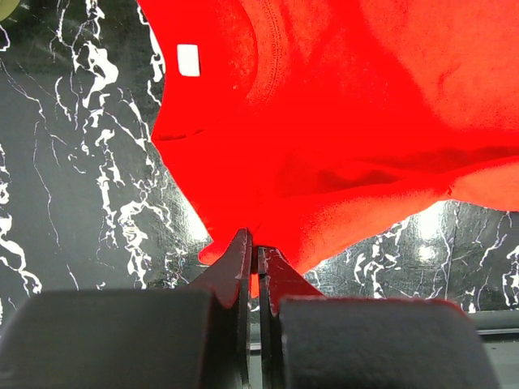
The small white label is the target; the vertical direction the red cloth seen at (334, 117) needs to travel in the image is up.
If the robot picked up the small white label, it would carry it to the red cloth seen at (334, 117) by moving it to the right in the frame.
